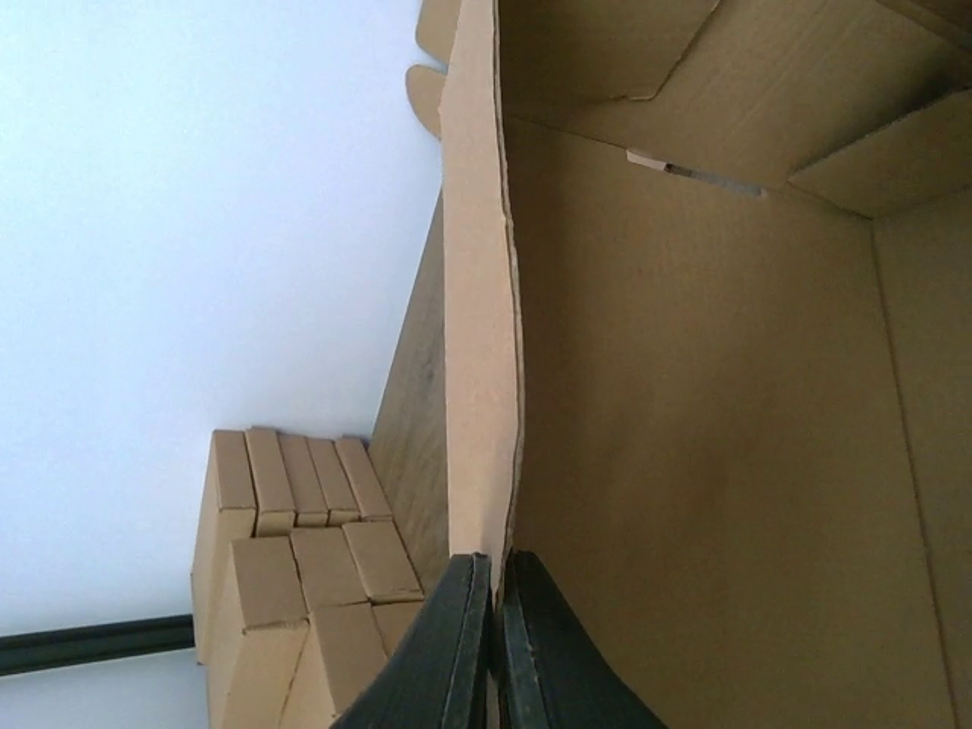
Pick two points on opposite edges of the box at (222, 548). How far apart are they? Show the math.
Physical size ≈ 21.9 cm
Opposite edges: (207, 655), (239, 433)
Size in the image = √((239 − 207)² + (655 − 433)²) = 224 px
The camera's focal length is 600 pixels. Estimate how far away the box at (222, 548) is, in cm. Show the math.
Distance = focal length × physical size / size in the image = 600 × 21.9 / 224 = 58.7 cm
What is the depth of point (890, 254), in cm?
20.1
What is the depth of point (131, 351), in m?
0.561
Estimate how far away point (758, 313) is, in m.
0.179
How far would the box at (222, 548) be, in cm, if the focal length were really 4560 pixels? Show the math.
Distance = focal length × physical size / size in the image = 4560 × 21.9 / 224 = 445.8 cm
